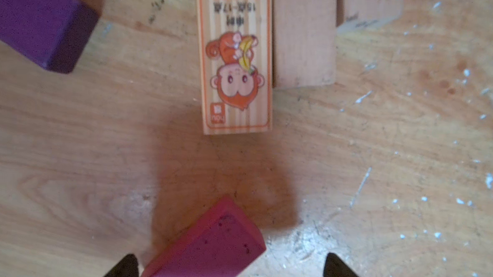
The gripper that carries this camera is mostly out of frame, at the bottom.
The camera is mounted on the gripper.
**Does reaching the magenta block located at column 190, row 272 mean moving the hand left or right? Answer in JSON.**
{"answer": "left"}

